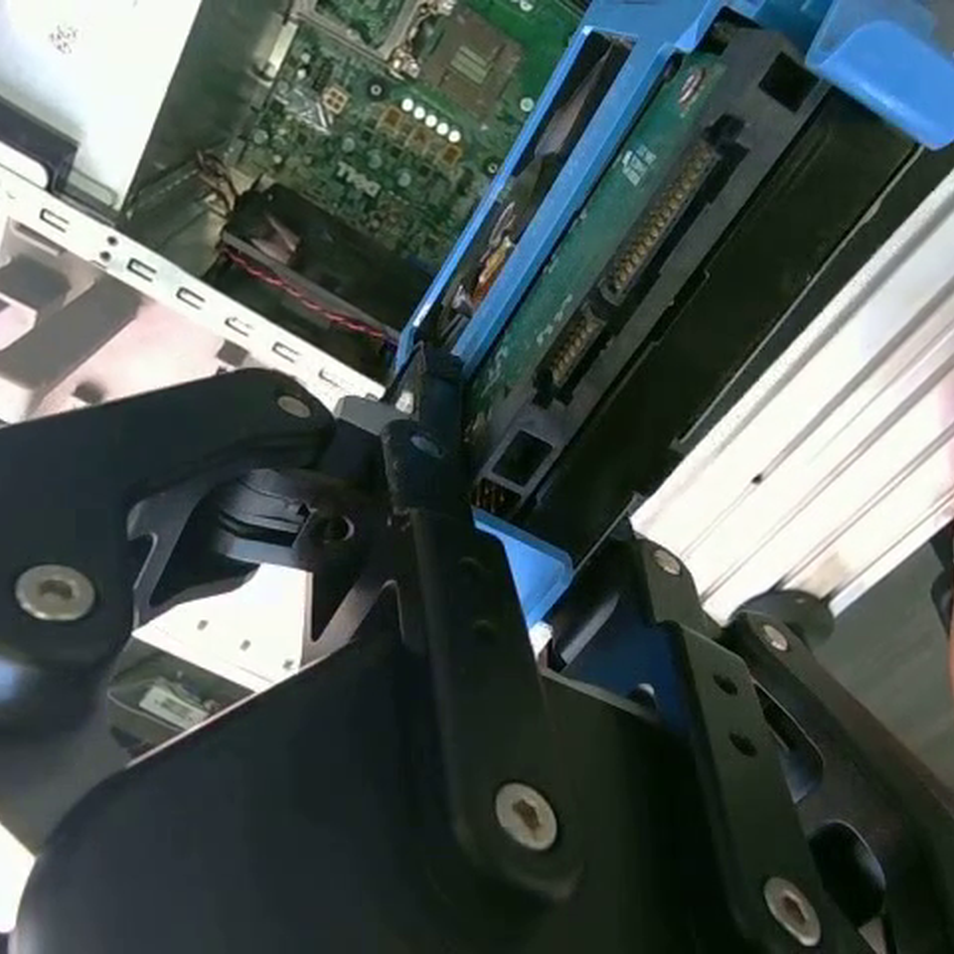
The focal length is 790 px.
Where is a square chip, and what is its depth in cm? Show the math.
Location: (472, 64)
Opposite edges: (439, 43), (507, 82)
Size in pixels = √((507 − 439)² + (82 − 43)²) = 78 px
True size ≈ 4.0 cm
Distance from the camera = focal length × true size / size in pixels = 790 × 4.0 / 78 = 40.5 cm
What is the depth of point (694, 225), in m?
0.107
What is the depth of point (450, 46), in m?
0.408
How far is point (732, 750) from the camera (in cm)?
8.7
